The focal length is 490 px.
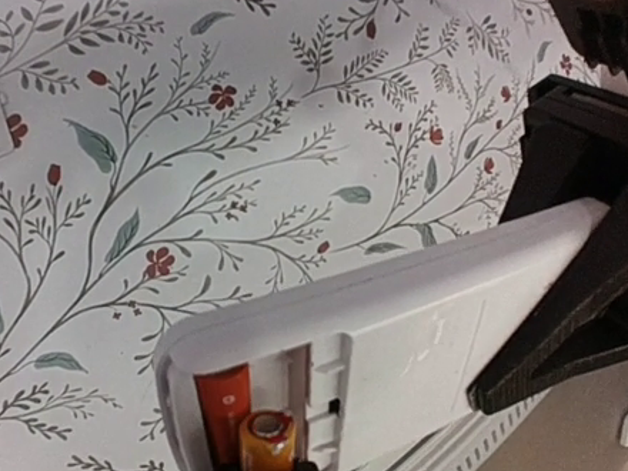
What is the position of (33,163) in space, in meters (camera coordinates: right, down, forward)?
(-0.126, -0.033, 0.193)

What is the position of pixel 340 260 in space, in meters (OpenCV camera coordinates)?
(0.015, 0.014, 0.281)

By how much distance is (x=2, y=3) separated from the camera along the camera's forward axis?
172 millimetres

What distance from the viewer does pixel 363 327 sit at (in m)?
0.086

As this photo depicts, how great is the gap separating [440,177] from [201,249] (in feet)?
0.533

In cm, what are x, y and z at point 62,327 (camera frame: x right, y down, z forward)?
(-12.1, 4.5, 21.0)

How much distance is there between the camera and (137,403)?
0.233 metres

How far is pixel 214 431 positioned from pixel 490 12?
1.120ft

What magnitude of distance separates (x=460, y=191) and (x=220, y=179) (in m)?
0.168

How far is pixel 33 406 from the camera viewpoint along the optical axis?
0.676ft

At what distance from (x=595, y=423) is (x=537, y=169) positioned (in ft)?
1.753

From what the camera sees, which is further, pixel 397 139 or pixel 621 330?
pixel 397 139

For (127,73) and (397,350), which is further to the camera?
(127,73)

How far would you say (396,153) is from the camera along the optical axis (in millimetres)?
289

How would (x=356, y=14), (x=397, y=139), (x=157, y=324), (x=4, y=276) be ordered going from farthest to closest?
(x=397, y=139)
(x=356, y=14)
(x=157, y=324)
(x=4, y=276)

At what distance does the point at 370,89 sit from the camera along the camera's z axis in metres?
0.274

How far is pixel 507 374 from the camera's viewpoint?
0.111 meters

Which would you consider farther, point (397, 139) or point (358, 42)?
point (397, 139)

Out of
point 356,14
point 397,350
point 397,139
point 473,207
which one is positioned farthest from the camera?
point 473,207

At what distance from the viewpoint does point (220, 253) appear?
0.244 m

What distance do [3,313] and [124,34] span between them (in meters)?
0.145

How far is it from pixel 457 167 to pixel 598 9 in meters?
0.227

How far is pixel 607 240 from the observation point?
10.9cm
